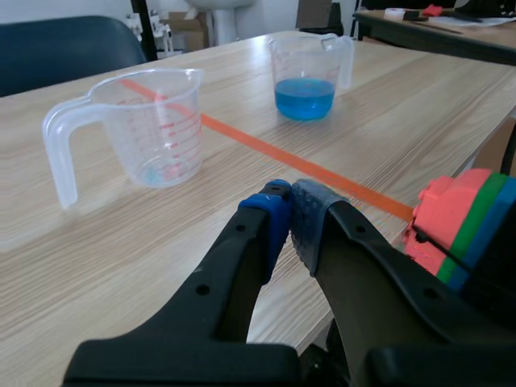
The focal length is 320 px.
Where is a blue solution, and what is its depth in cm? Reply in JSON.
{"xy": [303, 98], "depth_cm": 38.6}
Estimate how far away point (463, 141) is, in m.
0.365
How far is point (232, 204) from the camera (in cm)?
27.6
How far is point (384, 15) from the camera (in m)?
1.030
